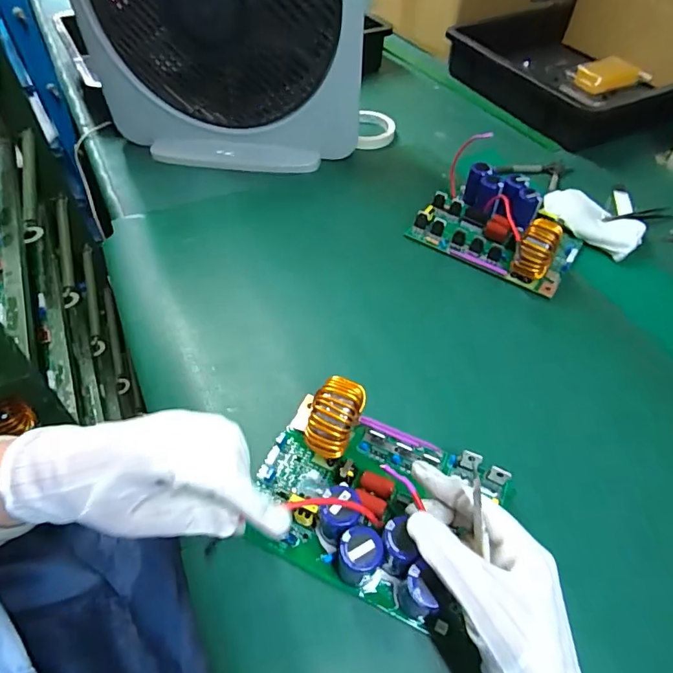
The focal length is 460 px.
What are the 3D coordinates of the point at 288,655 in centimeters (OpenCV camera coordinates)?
(-3.3, 21.9, 31.8)

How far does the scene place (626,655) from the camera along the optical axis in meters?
0.330

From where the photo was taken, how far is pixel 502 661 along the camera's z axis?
246mm

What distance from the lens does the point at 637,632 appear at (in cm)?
34.0

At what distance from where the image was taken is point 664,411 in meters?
0.457

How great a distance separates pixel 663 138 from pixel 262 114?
0.636m

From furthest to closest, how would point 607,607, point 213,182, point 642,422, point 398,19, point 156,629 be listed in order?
point 398,19 → point 213,182 → point 156,629 → point 642,422 → point 607,607

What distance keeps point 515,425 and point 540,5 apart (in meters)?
0.946

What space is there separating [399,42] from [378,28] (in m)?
0.182

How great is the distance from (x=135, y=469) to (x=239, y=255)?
373 millimetres

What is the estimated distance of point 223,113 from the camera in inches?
26.50

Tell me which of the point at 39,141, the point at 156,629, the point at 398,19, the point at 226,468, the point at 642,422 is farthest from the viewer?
the point at 398,19

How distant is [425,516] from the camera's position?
11.42 inches

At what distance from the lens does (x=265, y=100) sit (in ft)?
2.138

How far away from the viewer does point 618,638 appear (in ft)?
1.106

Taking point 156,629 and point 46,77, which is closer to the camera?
point 156,629

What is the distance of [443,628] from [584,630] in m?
0.108

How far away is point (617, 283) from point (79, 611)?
25.74 inches

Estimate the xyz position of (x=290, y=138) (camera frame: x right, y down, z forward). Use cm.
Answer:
(-6.8, -29.3, 68.6)

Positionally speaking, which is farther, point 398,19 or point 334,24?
point 398,19

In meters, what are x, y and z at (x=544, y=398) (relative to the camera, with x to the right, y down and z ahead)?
(0.207, 0.061, 0.462)

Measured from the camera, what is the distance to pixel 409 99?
875 millimetres

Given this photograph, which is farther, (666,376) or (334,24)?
(334,24)
